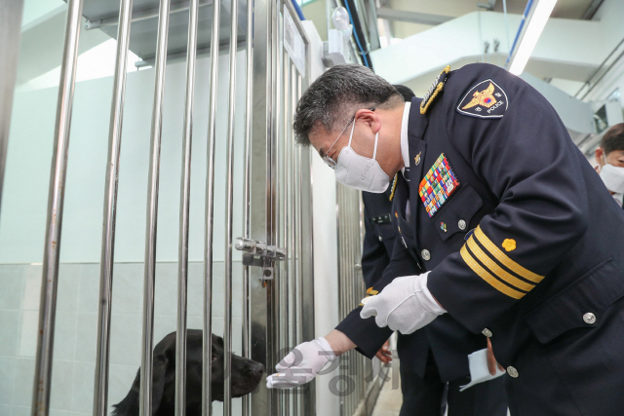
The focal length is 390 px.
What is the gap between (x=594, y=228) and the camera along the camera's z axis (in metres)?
0.78

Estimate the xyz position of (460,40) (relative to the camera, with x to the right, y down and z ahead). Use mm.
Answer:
(1800, -2030, 4688)

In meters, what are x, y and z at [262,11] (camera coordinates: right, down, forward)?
(-0.17, -0.68, 1.34)

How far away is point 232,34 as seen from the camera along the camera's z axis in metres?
1.11

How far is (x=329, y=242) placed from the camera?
1933 millimetres

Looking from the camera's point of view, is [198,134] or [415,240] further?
[198,134]

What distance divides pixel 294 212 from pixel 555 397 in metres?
0.98

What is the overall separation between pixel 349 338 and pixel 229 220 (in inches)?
21.4

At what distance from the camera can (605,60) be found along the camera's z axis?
16.5ft

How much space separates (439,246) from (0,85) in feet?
2.98

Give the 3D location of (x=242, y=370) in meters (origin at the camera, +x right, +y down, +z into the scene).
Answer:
(-0.20, 0.47, 1.12)

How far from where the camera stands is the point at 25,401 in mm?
1985

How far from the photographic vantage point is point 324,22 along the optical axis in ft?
10.2

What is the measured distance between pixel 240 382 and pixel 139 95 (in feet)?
5.38

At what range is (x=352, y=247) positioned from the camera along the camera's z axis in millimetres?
2619

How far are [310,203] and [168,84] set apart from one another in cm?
110

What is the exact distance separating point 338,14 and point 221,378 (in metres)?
1.87

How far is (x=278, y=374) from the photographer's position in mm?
1060

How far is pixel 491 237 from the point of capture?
0.72 metres

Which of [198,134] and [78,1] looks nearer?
[78,1]

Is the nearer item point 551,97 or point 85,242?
point 85,242

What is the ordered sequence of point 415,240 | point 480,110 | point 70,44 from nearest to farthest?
point 70,44 → point 480,110 → point 415,240

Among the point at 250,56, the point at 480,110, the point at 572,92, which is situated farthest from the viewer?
the point at 572,92
